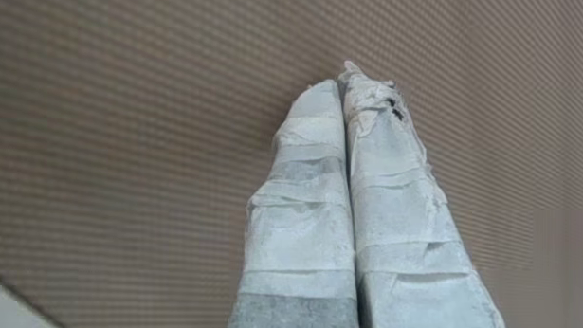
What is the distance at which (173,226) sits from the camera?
0.15 m

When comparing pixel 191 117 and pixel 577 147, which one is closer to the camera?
pixel 191 117

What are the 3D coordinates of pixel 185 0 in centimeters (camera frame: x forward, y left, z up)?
(12.7, 2.3, 3.5)

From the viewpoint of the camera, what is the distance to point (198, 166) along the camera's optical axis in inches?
5.87

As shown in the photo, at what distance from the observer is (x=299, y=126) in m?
0.13

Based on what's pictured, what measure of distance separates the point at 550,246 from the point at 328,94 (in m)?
0.22

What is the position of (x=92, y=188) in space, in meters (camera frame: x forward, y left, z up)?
(0.135, 0.044, -0.005)

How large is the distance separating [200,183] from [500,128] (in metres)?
0.12

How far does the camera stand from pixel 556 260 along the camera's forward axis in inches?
12.98

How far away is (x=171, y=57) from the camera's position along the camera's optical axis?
0.432ft

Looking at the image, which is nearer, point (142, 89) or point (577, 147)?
point (142, 89)

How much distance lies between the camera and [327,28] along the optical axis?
6.01 inches

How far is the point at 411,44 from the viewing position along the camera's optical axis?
173mm

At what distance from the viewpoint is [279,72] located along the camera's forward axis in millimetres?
149

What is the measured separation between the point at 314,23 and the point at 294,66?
0.01 m

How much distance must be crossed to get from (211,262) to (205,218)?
0.01 m

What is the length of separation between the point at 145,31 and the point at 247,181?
0.165 ft

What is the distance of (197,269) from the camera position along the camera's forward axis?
163 mm

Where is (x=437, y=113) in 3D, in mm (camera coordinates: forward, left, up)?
(194, -46, 16)
